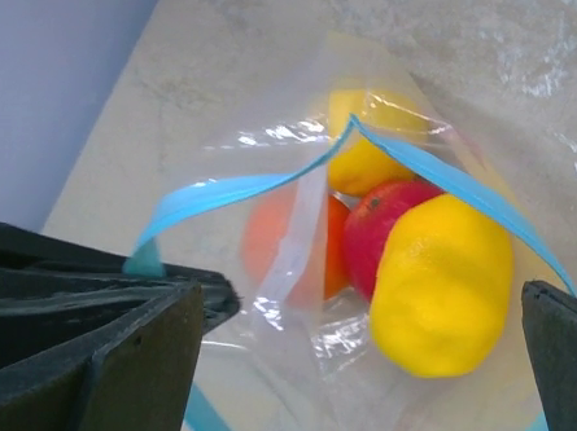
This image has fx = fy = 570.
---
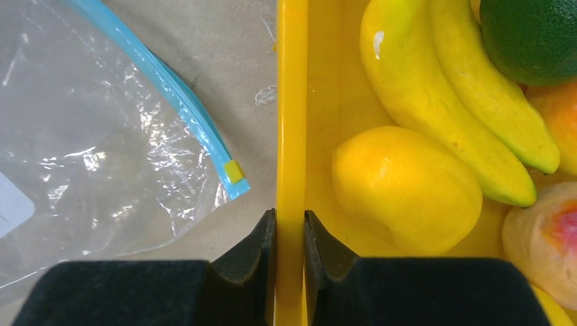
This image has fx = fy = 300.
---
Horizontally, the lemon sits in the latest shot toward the right.
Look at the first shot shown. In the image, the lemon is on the right.
